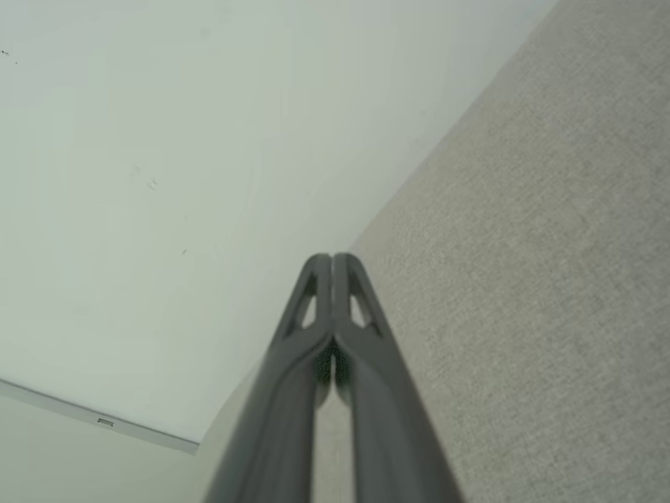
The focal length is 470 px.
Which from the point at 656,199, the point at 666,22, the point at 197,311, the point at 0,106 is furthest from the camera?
the point at 197,311

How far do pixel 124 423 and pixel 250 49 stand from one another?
1005mm

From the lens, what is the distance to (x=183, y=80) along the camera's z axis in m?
0.62

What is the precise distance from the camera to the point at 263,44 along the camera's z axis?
590 mm

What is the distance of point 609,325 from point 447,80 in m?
0.49

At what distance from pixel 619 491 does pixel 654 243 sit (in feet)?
0.32

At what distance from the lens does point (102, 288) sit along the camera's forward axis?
2.867 ft

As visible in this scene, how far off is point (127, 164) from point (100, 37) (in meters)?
0.19

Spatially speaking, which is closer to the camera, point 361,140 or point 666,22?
point 666,22

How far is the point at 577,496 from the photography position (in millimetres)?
176

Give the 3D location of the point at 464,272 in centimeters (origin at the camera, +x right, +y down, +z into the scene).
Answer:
(8.2, 1.3, 29.3)

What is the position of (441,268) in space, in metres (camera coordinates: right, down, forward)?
(0.073, 0.011, 0.317)

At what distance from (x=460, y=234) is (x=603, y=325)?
13.2 centimetres

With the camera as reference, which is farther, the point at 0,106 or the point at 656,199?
the point at 0,106

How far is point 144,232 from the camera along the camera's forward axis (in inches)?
30.91

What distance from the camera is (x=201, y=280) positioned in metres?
0.85

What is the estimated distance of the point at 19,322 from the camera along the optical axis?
3.121ft

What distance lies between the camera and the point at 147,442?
1228mm

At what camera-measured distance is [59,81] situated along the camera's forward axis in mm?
636

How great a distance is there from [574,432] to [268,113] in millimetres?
564

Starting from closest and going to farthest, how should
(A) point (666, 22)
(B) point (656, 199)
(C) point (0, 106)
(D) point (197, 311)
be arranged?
(B) point (656, 199) < (A) point (666, 22) < (C) point (0, 106) < (D) point (197, 311)

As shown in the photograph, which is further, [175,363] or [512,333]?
[175,363]

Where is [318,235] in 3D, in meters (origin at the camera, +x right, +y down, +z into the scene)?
(-0.026, -0.028, 0.770)
